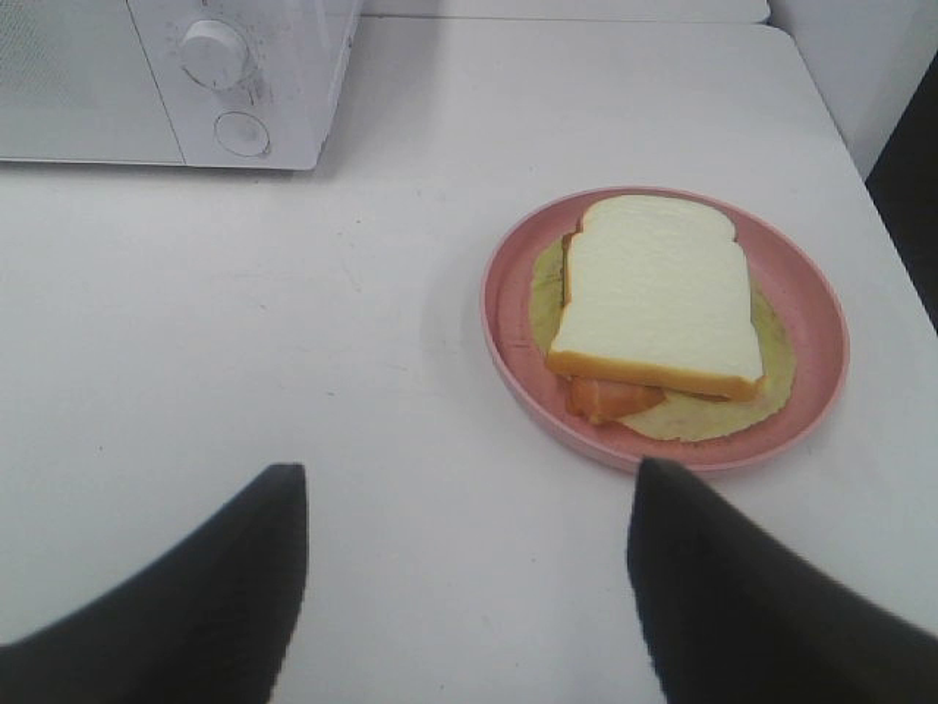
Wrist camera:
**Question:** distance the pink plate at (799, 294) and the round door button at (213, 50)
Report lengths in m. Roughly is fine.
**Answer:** approx. 0.38 meters

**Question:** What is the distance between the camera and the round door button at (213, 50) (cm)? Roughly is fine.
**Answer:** approx. 43 centimeters

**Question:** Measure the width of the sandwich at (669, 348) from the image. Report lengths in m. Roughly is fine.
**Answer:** approx. 0.12 meters

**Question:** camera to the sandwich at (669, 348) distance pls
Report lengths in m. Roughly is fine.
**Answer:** approx. 0.38 meters

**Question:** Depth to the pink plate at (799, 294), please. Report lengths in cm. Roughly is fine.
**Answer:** approx. 45 centimeters

